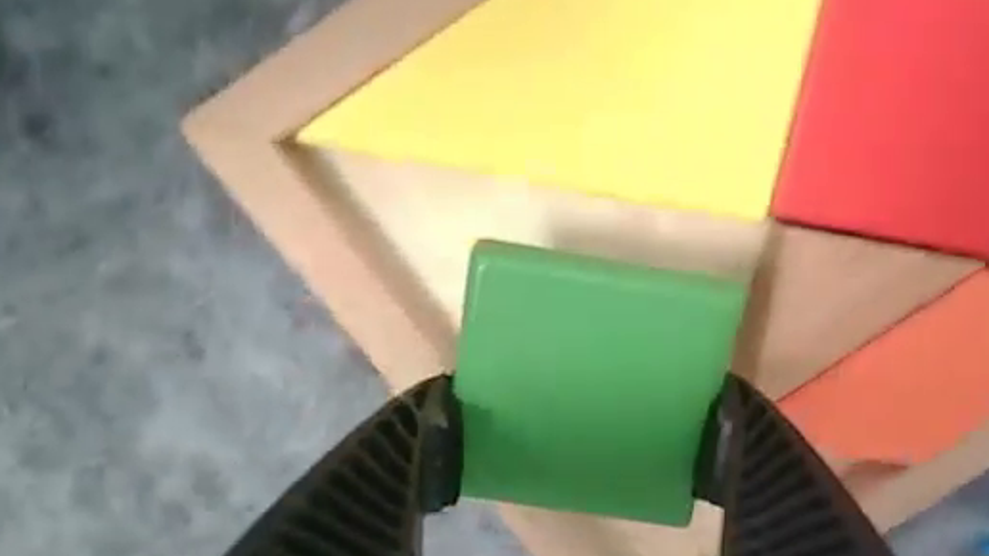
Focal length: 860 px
To get to the spot where the wooden tray near column 376, row 232 is, the red triangle near column 942, row 137 should go, by the camera's axes, 85 mm left, 14 mm down and 2 mm forward.
If the yellow triangle near column 631, row 69 were picked up and set down at the wooden tray near column 376, row 232, it would have traveled across the image to the left.
The red triangle near column 942, row 137, when compared with the green square in the photo, sits on the right.
